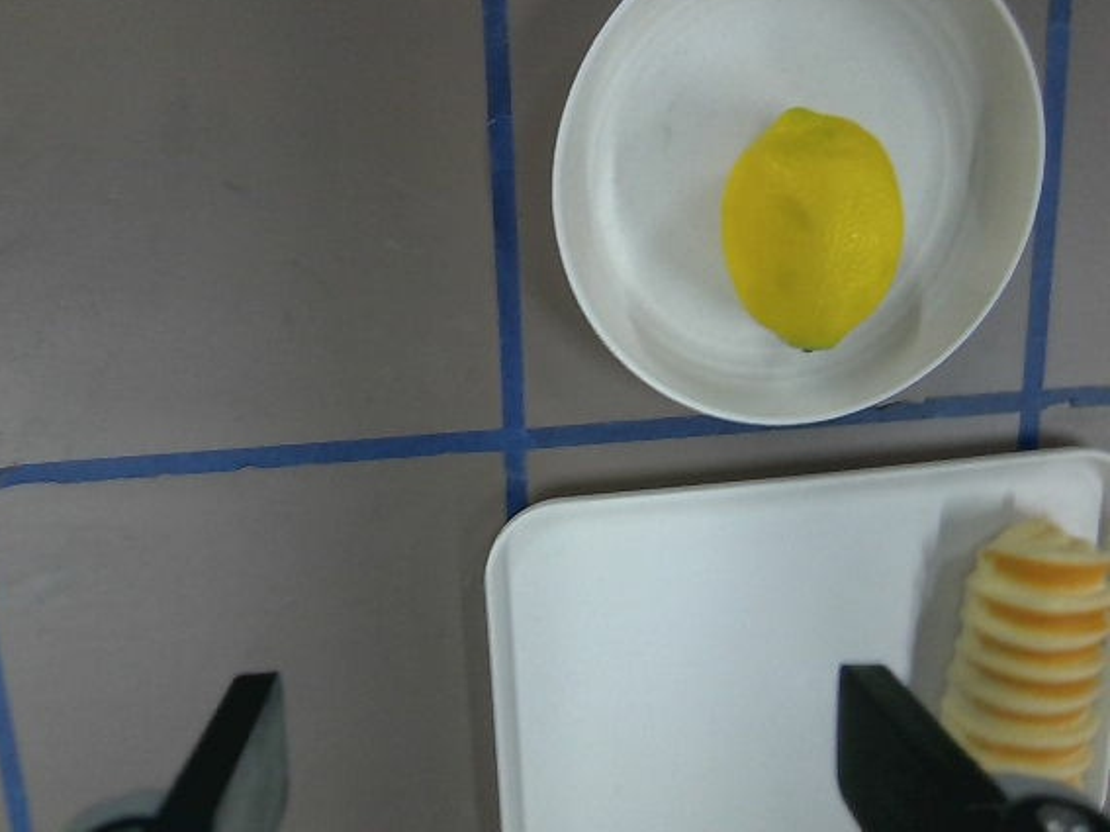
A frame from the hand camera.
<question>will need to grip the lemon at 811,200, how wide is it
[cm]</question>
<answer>Roughly 7 centimeters.</answer>
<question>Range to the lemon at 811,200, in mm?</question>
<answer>Roughly 320 millimeters.</answer>
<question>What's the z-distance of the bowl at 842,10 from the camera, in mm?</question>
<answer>Roughly 362 millimeters.</answer>
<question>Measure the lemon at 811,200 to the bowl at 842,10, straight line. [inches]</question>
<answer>Roughly 4 inches.</answer>
